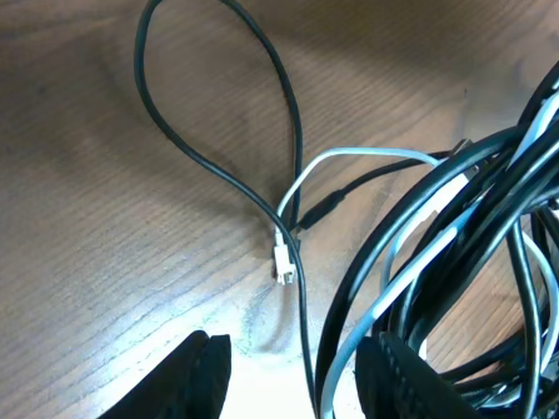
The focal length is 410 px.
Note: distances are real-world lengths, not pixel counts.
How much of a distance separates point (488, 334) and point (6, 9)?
0.410 meters

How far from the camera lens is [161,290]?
251 mm

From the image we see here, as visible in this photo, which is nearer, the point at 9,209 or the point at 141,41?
the point at 9,209

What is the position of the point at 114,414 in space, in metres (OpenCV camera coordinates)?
(-0.024, 0.030, 0.059)

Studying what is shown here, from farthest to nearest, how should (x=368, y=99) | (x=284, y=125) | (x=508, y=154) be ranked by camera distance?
1. (x=368, y=99)
2. (x=284, y=125)
3. (x=508, y=154)

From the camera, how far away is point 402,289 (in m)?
0.108

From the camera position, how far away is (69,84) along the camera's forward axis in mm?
239

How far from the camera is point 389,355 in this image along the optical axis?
3.24 inches

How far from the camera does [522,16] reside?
370mm

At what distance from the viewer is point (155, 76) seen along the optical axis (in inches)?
10.05

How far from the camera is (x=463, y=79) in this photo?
1.121ft

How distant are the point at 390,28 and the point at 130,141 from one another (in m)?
0.217

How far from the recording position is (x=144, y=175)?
251 mm

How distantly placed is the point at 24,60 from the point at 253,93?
0.437ft

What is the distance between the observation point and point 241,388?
0.870 ft

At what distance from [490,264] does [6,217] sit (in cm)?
35.4

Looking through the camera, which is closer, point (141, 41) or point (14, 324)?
point (14, 324)

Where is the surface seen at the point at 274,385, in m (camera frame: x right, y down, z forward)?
(-0.003, 0.119, 0.273)

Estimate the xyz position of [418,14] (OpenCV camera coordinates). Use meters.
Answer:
(0.114, -0.160, 0.328)

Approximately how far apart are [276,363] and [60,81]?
0.220 metres

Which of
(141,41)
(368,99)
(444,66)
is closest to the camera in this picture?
(141,41)

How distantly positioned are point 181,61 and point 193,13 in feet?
0.112

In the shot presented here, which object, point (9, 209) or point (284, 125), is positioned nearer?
point (9, 209)
